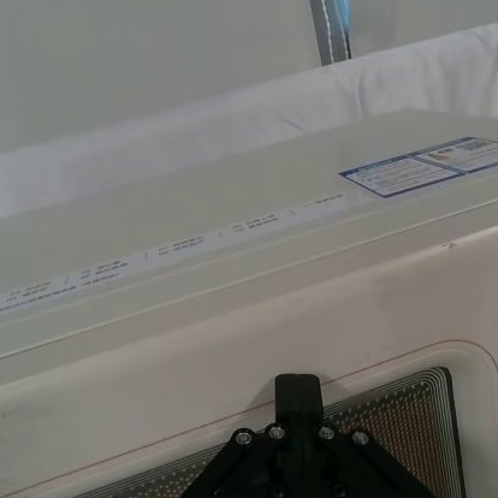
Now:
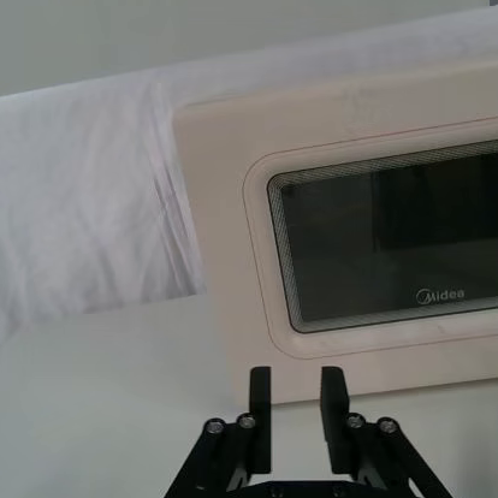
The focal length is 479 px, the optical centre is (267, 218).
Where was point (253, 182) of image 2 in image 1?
out of view
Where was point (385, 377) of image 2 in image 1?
out of view
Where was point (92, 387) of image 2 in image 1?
out of view
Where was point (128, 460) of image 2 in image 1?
out of view
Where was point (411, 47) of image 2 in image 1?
[220, 130]
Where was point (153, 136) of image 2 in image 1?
out of view
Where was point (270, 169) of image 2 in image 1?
out of view
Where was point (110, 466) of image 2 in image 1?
out of view
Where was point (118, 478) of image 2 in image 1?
out of view
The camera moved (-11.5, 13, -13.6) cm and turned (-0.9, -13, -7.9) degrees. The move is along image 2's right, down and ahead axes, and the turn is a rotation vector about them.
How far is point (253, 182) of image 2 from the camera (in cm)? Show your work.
In image 1: out of view, so can't triangulate
Depth by eye ≈ 32.9 cm
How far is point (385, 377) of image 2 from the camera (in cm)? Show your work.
In image 1: out of view, so can't triangulate
Depth by eye ≈ 38.2 cm
